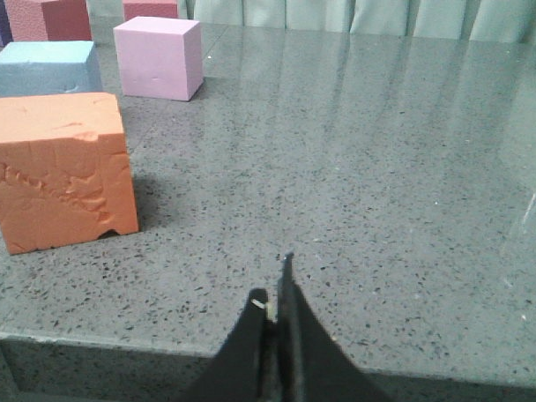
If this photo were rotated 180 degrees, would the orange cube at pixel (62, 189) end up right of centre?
yes
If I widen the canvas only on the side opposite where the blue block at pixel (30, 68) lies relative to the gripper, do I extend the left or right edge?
right
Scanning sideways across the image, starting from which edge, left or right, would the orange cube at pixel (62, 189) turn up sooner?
left
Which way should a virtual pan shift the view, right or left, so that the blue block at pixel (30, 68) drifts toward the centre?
left
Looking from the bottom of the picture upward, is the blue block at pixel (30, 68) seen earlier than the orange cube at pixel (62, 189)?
no
